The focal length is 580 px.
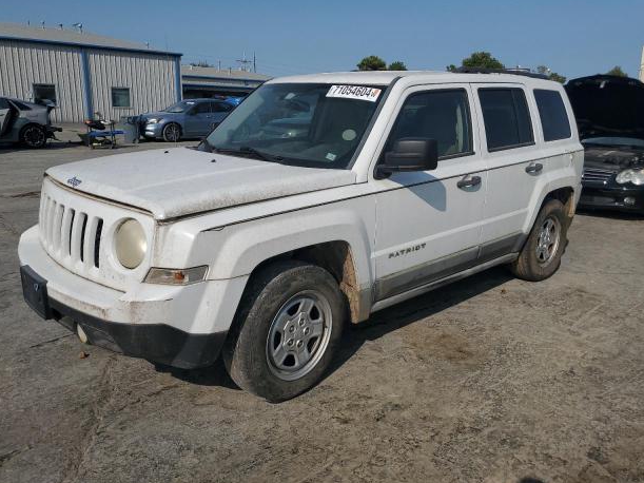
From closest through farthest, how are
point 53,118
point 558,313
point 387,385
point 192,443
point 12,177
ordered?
point 192,443 → point 387,385 → point 558,313 → point 12,177 → point 53,118

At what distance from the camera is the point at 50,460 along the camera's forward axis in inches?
111

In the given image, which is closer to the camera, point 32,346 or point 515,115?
point 32,346

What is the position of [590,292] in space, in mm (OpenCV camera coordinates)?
(2534, 482, 5479)

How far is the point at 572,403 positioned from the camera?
345 centimetres

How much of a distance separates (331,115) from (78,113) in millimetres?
28576

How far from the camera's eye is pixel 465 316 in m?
4.77

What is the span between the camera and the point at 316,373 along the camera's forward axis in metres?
3.52

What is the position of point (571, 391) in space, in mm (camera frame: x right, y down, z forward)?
(1544, 929, 3592)

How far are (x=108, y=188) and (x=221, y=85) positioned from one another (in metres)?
45.8

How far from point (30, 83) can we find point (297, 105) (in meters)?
27.5

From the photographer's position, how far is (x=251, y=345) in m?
3.08

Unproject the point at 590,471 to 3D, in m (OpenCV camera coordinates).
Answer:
(1.31, 1.12, 2.83)

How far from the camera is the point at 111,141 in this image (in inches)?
754

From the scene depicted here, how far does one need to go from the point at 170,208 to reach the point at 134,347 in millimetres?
708

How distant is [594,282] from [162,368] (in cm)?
430

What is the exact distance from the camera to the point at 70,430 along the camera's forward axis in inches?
121

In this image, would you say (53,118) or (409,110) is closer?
(409,110)

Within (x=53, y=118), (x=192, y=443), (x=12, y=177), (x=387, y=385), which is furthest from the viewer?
(x=53, y=118)

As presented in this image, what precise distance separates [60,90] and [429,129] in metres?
28.4

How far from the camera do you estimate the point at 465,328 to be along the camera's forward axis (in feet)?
14.9

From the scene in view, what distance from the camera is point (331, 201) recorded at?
333 cm
